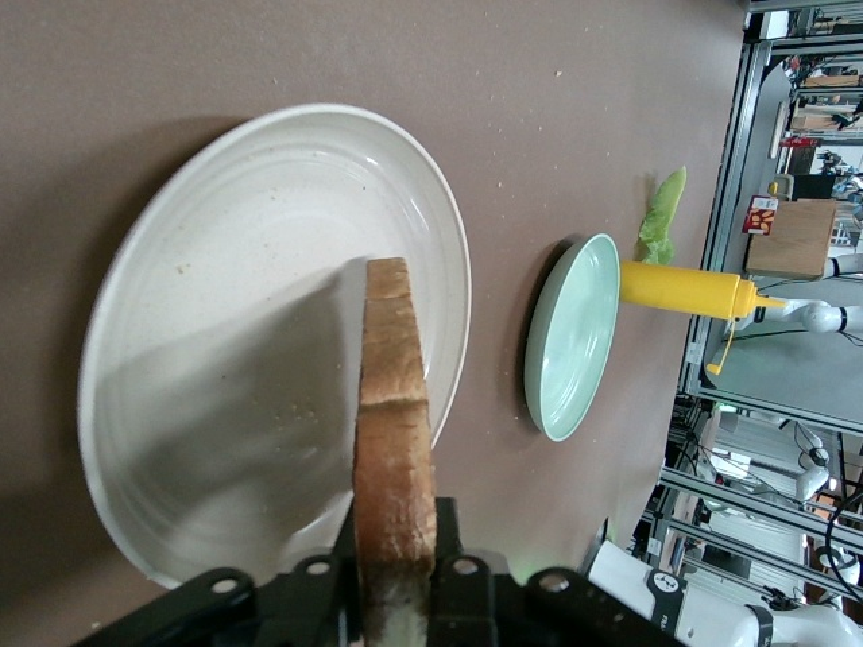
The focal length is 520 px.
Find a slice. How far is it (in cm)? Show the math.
Pixel: (394, 406)
Opposite edges: (355, 452), (432, 452)
Apparent size = 432 − 355 = 77 px
True size ≈ 1.8 cm
Distance from the camera = focal length × true size ÷ apparent size = 520 × 1.8 ÷ 77 = 12.2 cm
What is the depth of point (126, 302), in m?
0.15
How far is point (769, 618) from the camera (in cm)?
78.4
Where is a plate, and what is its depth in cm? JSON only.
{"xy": [231, 339], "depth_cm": 19.5}
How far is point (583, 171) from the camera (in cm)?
49.2
